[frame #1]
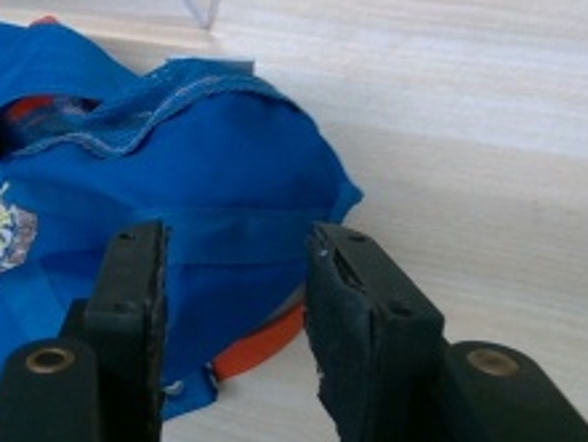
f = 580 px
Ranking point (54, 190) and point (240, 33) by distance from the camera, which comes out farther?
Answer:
Point (240, 33)
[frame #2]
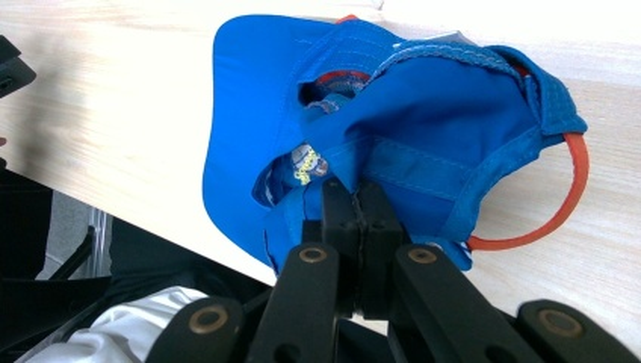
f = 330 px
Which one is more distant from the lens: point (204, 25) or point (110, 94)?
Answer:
Point (110, 94)
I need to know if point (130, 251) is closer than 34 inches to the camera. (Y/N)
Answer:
Y
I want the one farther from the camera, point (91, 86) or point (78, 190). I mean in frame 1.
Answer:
Point (91, 86)
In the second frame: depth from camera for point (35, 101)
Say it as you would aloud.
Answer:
Sixteen inches
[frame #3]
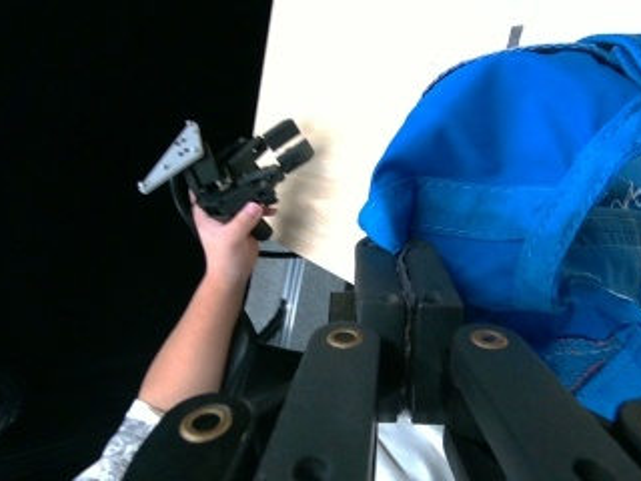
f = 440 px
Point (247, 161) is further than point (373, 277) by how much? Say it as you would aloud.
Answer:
Seventeen inches
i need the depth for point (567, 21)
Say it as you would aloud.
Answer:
Twelve inches
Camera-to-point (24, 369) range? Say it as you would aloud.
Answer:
Forty-nine inches
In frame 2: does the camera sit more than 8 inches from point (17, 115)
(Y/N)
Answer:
Y
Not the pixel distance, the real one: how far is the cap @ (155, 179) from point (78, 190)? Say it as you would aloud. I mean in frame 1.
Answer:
One inch
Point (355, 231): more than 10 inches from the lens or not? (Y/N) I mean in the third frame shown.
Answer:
Y
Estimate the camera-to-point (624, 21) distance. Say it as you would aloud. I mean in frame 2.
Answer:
Seven inches
